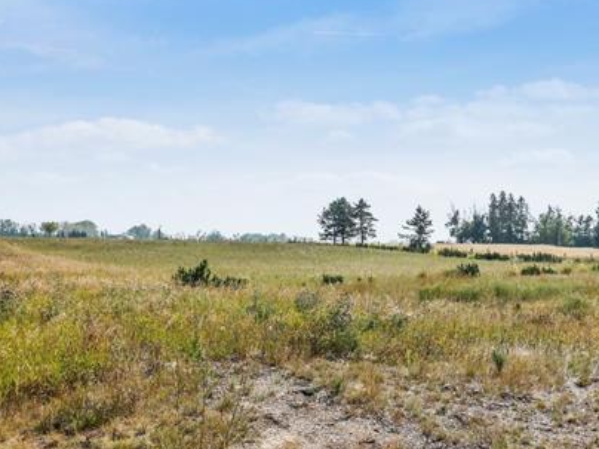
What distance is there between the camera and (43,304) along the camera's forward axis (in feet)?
57.7

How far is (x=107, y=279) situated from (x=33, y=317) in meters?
12.7

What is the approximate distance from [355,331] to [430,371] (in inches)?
132

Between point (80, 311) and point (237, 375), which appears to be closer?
point (237, 375)

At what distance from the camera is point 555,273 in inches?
1642

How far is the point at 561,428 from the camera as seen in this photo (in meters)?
8.36

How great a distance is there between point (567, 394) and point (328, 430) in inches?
180

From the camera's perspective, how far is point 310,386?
434 inches

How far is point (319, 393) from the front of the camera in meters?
10.6

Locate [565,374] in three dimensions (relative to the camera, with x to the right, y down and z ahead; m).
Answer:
(5.51, 3.11, 11.15)

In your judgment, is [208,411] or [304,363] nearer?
[208,411]

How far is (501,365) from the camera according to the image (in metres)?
11.7

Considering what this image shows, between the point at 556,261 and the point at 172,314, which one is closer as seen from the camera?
the point at 172,314

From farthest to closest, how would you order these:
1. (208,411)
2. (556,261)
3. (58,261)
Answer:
(556,261) → (58,261) → (208,411)

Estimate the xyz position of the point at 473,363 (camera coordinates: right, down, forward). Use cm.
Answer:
(379, 303, 1194)

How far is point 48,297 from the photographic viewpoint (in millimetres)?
19491

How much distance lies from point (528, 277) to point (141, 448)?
111 feet

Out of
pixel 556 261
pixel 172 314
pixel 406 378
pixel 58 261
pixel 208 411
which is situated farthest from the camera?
pixel 556 261

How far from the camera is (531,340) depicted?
46.6 ft

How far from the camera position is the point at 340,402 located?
10.1 m

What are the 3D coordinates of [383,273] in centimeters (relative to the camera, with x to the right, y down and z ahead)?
(720, 422, 4744)

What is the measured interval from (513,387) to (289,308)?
8856 millimetres

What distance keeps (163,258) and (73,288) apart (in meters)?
50.1
